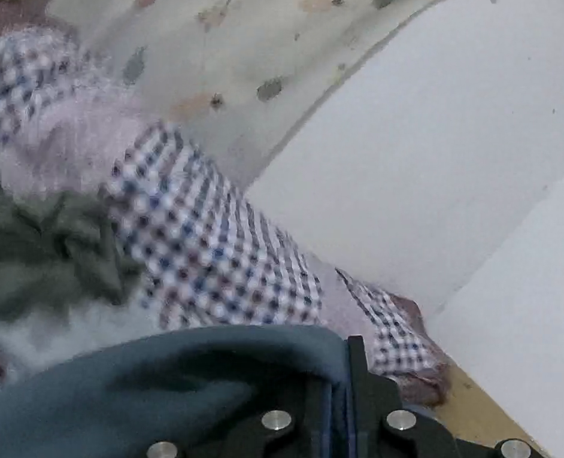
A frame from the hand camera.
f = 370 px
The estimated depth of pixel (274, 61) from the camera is 1.18 meters.
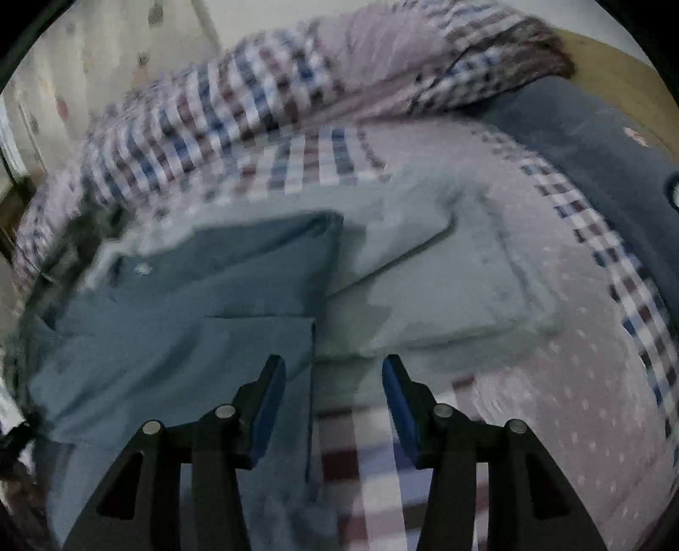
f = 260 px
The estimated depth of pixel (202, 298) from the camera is 0.18 meters.
